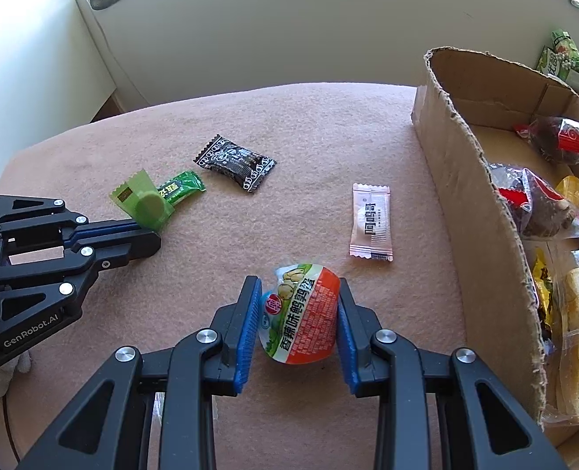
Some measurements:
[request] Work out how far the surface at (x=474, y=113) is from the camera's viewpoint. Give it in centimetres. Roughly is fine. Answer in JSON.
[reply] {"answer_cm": 16}
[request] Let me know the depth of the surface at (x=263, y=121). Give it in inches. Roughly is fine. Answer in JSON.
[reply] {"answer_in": 8}
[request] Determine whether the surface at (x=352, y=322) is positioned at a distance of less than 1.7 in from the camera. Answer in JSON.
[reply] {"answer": false}
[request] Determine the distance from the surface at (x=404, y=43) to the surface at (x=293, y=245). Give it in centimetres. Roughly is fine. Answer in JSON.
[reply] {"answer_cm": 59}
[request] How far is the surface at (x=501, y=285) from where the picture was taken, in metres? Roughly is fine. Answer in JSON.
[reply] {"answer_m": 0.07}
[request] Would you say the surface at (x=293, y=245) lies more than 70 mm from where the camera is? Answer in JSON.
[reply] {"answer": true}
